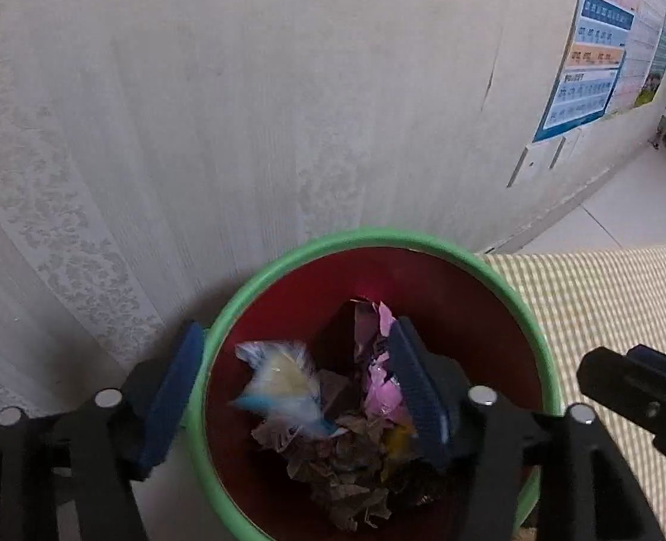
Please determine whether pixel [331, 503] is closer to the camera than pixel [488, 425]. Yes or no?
no
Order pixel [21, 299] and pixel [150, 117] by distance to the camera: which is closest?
It's pixel [150, 117].
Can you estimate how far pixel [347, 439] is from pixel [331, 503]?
They're about 3.7 in apart.
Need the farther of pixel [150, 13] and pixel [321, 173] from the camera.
My answer is pixel [321, 173].
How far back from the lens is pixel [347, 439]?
Depth: 11.7 in.
